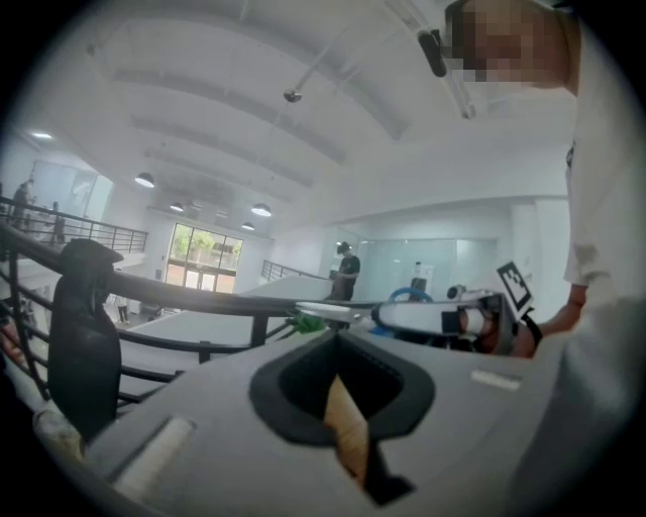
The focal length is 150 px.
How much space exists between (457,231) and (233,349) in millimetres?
4275

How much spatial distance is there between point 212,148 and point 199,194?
9.312 feet

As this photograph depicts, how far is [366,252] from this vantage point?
4.97m

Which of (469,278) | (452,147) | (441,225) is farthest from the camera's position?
(441,225)

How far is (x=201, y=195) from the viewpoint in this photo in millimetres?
4700

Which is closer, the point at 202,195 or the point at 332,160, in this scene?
the point at 332,160

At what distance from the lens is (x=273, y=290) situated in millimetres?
2035

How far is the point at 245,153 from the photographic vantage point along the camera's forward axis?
3.28 m

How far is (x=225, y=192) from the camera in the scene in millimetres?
4829

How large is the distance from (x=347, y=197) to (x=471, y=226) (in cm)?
292.7

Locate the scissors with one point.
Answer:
(338, 315)

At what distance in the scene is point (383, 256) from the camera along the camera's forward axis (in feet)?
14.69

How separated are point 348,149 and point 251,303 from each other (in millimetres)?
3588

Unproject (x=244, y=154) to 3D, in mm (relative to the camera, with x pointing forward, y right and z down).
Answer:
(3273, -2264, -2698)

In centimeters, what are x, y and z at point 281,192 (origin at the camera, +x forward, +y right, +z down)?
(492.9, -171.8, -225.2)

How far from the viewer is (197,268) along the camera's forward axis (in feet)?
17.55

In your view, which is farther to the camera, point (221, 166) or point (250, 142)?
point (221, 166)

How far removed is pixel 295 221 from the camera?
4.74m
